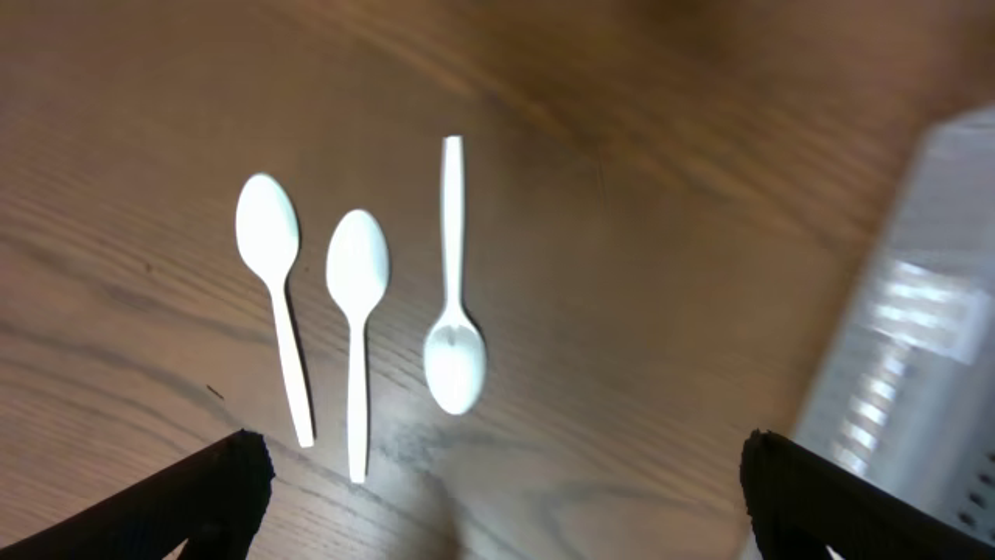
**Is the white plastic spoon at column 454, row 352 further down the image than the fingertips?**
No.

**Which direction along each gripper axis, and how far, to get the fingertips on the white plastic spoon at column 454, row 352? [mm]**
Move 29 millimeters left, 104 millimeters down and 189 millimeters forward.

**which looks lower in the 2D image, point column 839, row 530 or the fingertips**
Point column 839, row 530 is lower in the 2D image.

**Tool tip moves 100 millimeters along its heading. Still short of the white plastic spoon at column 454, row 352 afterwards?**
yes

